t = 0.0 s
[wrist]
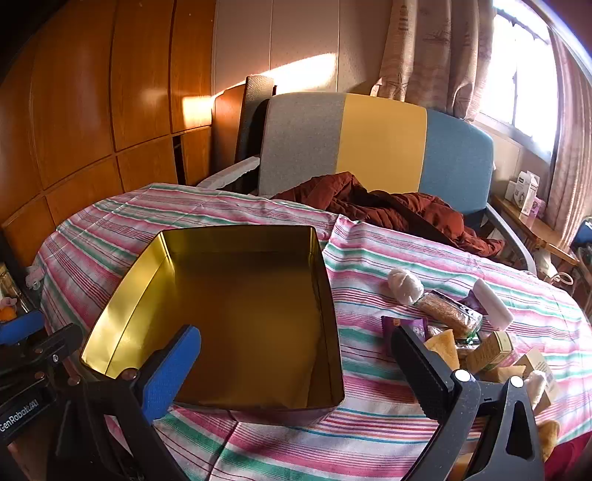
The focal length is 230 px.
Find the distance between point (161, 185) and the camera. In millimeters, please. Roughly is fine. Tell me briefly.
Somewhere near 690 millimetres.

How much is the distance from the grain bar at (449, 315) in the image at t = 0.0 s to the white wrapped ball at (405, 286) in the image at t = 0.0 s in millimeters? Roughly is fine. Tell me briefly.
Straight line: 80 millimetres.

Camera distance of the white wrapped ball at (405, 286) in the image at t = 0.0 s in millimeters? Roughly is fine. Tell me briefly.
About 297 millimetres.

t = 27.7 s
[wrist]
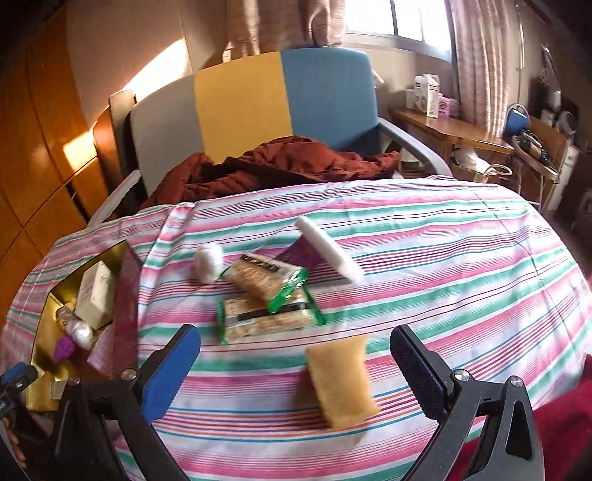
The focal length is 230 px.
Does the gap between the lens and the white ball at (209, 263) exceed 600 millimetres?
no

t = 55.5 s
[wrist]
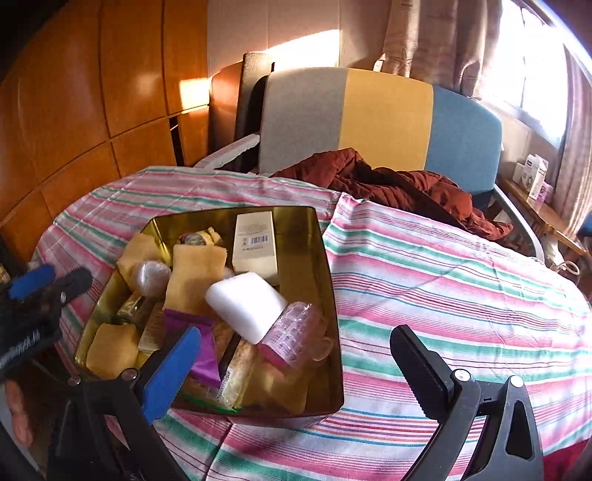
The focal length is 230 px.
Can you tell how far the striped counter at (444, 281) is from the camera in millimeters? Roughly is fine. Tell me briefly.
Approximately 298 millimetres.

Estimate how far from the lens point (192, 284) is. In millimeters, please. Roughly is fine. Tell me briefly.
That's 190 millimetres.

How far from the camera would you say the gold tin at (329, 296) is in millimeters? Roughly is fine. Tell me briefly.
Estimated at 222 millimetres.

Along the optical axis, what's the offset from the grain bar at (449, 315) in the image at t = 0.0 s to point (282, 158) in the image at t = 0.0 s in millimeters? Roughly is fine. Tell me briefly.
It's 754 millimetres deeper.

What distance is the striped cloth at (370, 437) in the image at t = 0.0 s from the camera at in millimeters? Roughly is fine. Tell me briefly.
I'd estimate 157 millimetres.

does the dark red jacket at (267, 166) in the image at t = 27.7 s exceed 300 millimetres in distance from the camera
yes

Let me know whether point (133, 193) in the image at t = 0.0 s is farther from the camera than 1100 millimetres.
no

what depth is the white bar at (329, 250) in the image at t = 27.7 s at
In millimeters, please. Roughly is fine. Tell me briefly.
Roughly 250 millimetres from the viewpoint.

